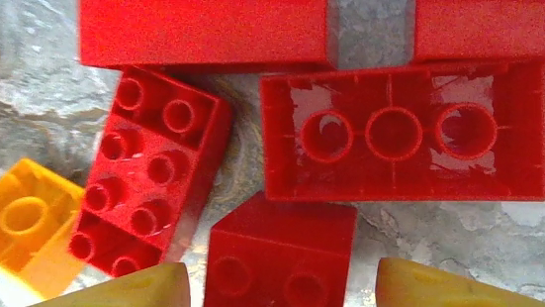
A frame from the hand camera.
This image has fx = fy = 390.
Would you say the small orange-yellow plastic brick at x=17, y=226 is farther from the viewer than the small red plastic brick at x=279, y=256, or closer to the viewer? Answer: Farther.
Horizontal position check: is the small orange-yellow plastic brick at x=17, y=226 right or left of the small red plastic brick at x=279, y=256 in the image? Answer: Left.
